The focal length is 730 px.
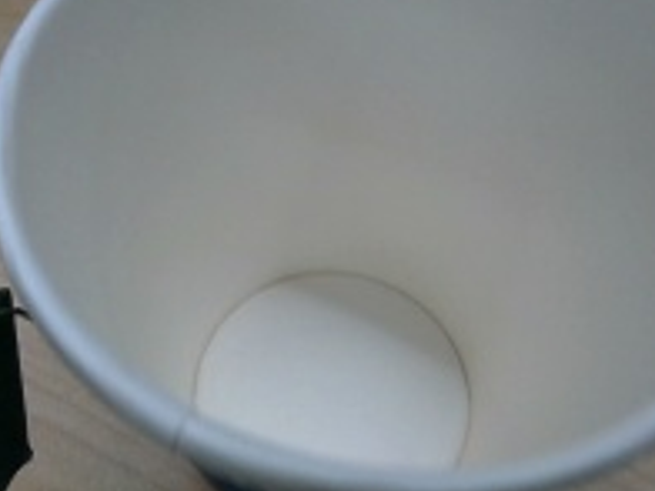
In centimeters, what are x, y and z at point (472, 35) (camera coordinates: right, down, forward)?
(1.9, -2.7, 9.6)

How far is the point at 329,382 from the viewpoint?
14.6cm

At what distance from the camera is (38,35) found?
8.1 centimetres

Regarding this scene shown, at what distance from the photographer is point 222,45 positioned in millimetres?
107

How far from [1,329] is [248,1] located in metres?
0.057

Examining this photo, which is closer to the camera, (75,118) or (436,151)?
(75,118)

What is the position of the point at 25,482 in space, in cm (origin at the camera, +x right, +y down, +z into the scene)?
(-6.0, 4.7, 14.0)

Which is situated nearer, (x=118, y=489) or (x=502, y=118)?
(x=502, y=118)

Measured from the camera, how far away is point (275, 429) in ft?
0.463

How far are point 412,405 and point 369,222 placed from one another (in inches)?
1.49

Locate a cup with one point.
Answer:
[385,185]

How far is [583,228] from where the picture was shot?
0.314 feet

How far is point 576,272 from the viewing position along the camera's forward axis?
3.79 inches

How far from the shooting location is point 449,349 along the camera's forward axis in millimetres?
151

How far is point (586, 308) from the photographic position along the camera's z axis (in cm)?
9.3

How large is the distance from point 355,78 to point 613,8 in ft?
0.113

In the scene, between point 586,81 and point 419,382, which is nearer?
point 586,81

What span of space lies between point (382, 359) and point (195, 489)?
0.046 metres
